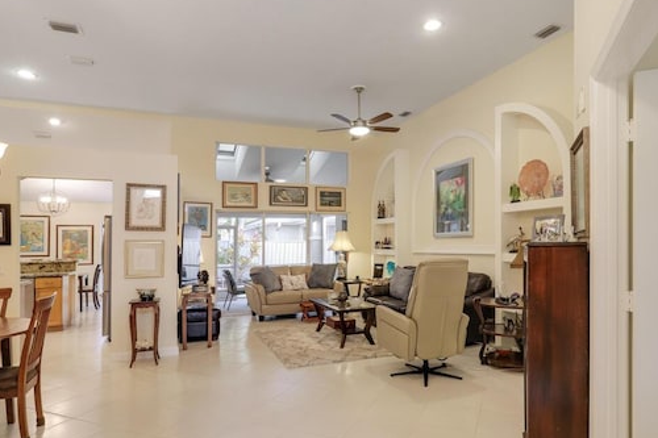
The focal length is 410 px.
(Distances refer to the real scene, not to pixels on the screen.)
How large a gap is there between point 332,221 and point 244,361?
15.1 feet

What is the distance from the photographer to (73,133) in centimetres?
707

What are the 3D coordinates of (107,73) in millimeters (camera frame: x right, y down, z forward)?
(-2918, -1919, 5618)

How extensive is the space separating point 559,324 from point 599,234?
0.52 m

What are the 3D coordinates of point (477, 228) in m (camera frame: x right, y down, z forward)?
(2.17, 0.14, 5.85)

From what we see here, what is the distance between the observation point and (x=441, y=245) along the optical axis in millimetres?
6553

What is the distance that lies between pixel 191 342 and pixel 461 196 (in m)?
4.44

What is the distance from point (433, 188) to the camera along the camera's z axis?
270 inches

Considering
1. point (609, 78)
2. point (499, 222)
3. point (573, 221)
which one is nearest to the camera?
point (609, 78)

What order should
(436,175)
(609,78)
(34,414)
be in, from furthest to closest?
(436,175) → (34,414) → (609,78)

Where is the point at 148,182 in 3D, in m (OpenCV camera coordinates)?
(-2.16, -0.43, 5.00)

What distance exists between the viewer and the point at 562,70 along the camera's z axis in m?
4.53

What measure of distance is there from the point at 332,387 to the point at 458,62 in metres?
4.21

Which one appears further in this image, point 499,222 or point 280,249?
point 280,249

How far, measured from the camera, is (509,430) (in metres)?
2.85

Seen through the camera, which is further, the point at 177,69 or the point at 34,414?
the point at 177,69

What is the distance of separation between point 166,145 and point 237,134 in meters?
1.31

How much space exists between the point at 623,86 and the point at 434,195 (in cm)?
500

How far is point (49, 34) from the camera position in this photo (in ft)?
15.0

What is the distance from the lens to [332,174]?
893 centimetres

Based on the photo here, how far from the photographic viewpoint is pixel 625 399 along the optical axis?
169 cm

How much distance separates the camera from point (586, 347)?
1971 mm

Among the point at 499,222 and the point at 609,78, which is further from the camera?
the point at 499,222
